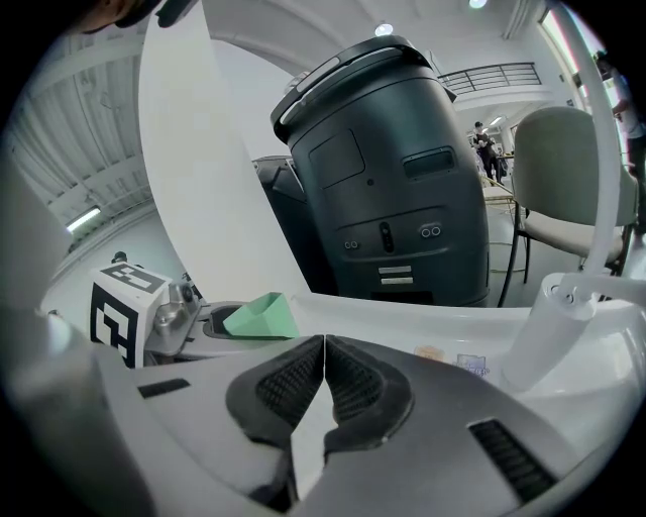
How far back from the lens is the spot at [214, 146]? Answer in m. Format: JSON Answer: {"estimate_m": 0.248}
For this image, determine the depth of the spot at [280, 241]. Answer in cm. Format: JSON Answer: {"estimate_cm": 38.0}
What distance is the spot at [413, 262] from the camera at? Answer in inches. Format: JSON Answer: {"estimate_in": 15.3}
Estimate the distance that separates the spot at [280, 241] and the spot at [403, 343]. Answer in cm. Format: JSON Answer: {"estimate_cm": 34.0}
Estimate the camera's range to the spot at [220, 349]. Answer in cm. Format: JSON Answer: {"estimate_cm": 8.5}
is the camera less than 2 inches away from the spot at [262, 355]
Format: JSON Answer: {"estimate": false}
